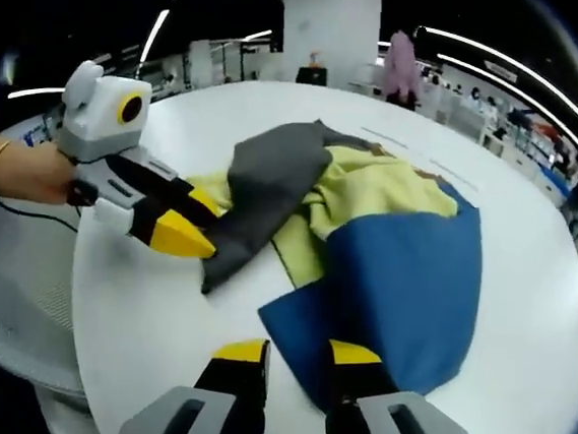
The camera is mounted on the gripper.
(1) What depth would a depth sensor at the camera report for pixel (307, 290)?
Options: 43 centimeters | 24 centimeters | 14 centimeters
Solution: 14 centimeters
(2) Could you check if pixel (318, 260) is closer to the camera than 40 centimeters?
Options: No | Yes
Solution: Yes
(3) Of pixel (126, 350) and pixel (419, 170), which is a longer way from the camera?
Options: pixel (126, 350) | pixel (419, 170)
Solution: pixel (419, 170)
